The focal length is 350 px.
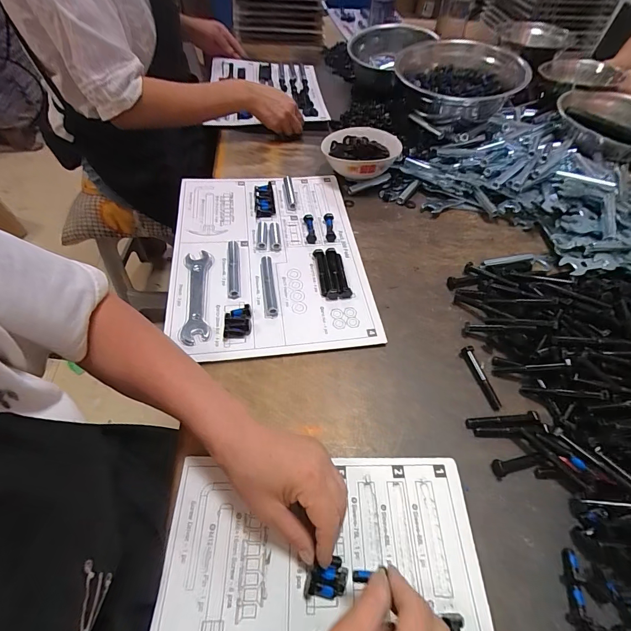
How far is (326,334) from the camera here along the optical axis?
0.452 metres

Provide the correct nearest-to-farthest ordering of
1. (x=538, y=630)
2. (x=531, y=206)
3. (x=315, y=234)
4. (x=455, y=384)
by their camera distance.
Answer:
(x=538, y=630)
(x=455, y=384)
(x=315, y=234)
(x=531, y=206)

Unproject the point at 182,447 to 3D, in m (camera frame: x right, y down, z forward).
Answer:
(-0.138, 0.137, 0.358)

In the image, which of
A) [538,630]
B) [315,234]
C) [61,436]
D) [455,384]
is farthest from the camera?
[315,234]

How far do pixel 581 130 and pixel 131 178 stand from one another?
1006mm

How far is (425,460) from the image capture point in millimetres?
360

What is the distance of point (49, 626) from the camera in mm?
184

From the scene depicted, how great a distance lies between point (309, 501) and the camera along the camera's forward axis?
27.2 cm

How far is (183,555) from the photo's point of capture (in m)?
0.302

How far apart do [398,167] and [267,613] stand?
2.253 feet

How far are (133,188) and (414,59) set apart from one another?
71.2 cm

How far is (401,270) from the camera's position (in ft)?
1.761

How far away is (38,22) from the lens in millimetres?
552

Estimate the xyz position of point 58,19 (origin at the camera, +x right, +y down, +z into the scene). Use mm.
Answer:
(-387, -445, 520)

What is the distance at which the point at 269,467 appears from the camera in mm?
286

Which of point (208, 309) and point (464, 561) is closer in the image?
point (464, 561)

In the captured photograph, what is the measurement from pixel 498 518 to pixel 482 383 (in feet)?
0.474

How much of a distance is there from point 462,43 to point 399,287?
0.633 metres

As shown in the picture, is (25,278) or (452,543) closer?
(25,278)

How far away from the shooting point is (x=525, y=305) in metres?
0.463

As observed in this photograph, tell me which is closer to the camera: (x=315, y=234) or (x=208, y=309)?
(x=208, y=309)

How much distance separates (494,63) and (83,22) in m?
0.777

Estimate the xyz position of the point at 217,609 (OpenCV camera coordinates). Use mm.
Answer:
(-80, 241, 284)
